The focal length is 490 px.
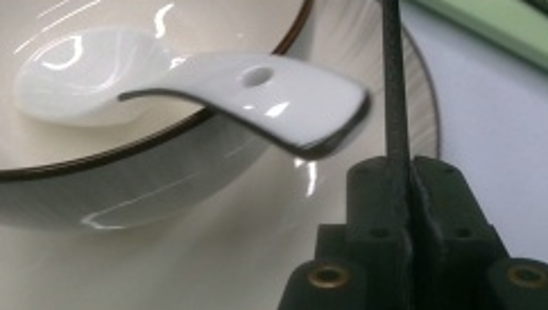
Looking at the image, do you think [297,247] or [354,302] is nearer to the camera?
[354,302]

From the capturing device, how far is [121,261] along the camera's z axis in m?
0.157

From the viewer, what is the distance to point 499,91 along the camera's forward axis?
0.619ft

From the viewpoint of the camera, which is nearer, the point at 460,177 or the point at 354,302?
the point at 354,302

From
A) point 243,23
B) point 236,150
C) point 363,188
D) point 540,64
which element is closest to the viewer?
point 363,188

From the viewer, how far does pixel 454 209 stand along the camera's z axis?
0.082 m

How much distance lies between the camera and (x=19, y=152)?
157 mm

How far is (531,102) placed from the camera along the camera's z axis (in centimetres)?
18.5

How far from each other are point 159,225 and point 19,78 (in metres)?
0.060

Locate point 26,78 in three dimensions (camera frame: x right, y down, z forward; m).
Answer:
(-0.073, -0.023, 0.162)

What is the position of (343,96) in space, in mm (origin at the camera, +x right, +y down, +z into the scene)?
(11, -10, 80)

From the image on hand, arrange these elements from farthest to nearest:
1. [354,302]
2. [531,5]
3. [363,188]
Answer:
[531,5] > [363,188] > [354,302]

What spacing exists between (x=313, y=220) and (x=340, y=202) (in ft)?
0.035

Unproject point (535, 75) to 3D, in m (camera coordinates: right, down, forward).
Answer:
(0.109, -0.033, 0.192)

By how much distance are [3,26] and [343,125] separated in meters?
0.126

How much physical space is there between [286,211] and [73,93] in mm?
73

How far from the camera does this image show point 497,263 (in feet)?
0.230

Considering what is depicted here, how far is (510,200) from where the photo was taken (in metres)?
0.163

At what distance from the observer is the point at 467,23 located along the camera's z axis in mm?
201

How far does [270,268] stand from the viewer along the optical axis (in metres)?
0.152

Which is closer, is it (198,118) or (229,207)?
(198,118)

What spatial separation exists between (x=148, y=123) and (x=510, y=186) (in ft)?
0.410
